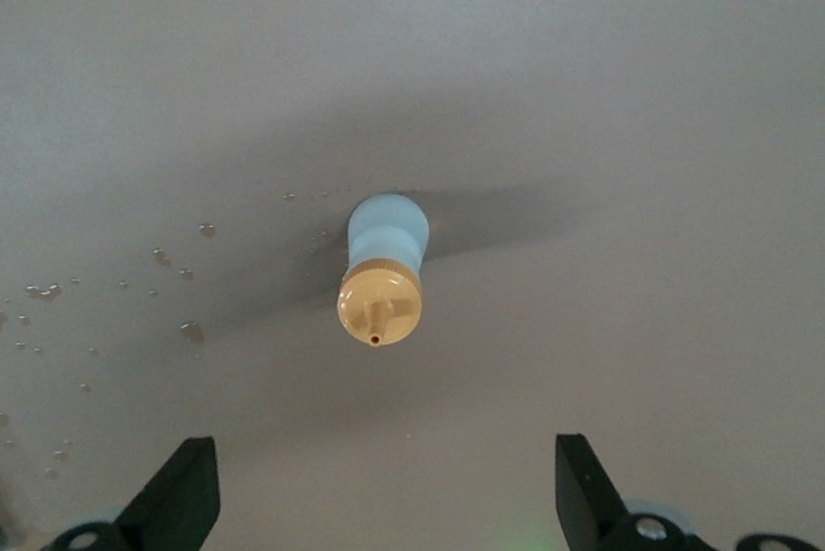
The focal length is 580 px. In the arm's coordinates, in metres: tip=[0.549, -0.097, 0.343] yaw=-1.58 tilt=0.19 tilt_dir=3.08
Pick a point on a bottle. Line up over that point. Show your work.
Bottle: at (383, 266)
Going straight down, the gripper lands at: (413, 179)
Offset right in the picture ≈ -0.016 m
Offset up in the picture ≈ -0.023 m
Picture right, in the arm's axes = (cos(yaw), sin(yaw)) = (cos(-1.58), sin(-1.58)) = (-0.009, -1.000)
Picture up, in the arm's axes = (-sin(yaw), cos(yaw)) = (1.000, -0.009)
Move = offset right · picture right + offset up · picture up = -0.016 · (-0.009, -1.000) + (-0.023) · (1.000, -0.009) = (-0.023, 0.016) m
Target = tip + move = (0.549, -0.097) + (-0.023, 0.016) = (0.526, -0.081) m
Distance to move = √((-0.023)² + 0.016²) = 0.028 m
Already lined up (within 0.02 m)? 0.028 ≥ 0.02, so no
